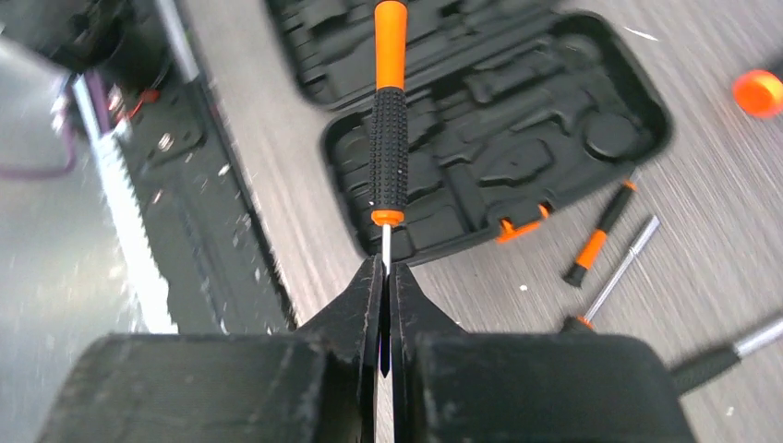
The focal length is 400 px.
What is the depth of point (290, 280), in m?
0.36
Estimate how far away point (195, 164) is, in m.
0.39
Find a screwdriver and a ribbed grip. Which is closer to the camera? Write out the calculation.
Screwdriver: pixel (708, 365), depth ≈ 29.0 cm
Ribbed grip: pixel (390, 111), depth ≈ 13.3 cm
Depths: 13.3 < 29.0
Answer: ribbed grip
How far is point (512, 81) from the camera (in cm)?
32.2
